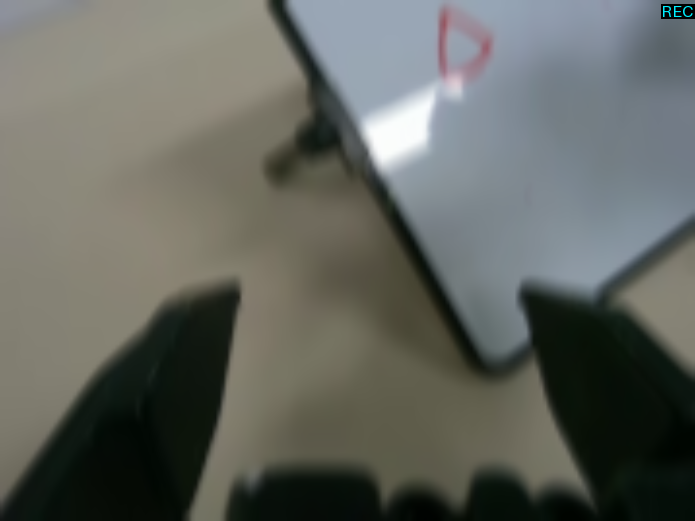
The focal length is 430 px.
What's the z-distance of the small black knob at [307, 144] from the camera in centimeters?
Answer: Roughly 14.2 cm.
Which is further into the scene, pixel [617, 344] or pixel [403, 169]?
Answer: My answer is pixel [403, 169].
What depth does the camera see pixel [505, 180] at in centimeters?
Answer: Maybe 15.7 cm.
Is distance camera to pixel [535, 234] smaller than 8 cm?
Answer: no
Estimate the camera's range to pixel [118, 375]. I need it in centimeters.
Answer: It's roughly 6.3 cm from the lens.
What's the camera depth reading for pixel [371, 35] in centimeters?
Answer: Pixel [371, 35] sits about 14.9 cm away.
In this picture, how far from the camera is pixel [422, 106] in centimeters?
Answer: Roughly 15.3 cm from the viewpoint.
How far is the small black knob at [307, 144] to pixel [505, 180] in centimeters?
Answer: Best guess: 7.3 cm.
